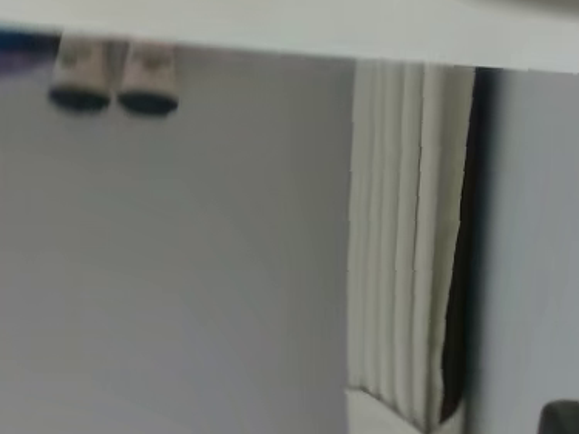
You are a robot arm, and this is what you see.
The camera sees pixel (x=221, y=301) at a depth of 1.6 metres.
The vector from pixel (x=44, y=44) to pixel (x=298, y=204) has a length of 0.5 metres.
In this image, the depth of pixel (x=386, y=204) is roughly 1.4 metres.
The camera's distance to pixel (x=71, y=332) comes out to 1.5 metres.
